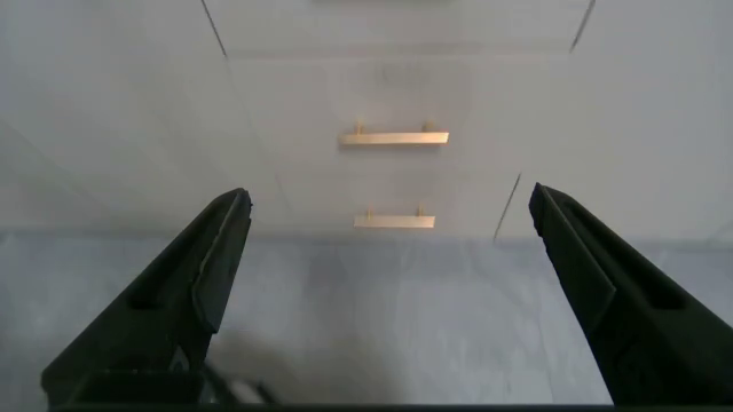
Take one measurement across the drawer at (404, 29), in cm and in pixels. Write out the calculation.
Real size ≈ 40.0 cm
Edges: (217, 29), (577, 29)
Size in the image = 577 - 217 = 360 px
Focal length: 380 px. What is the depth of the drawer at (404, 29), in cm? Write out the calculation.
Depth = focal length * real size / size in the image = 380 * 40.0 / 360 = 42.2 cm
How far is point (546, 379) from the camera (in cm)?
68.2
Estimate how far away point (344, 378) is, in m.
0.719
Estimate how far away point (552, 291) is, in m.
0.764
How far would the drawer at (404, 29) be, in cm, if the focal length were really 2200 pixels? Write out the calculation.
Depth = focal length * real size / size in the image = 2200 * 40.0 / 360 = 244.4 cm
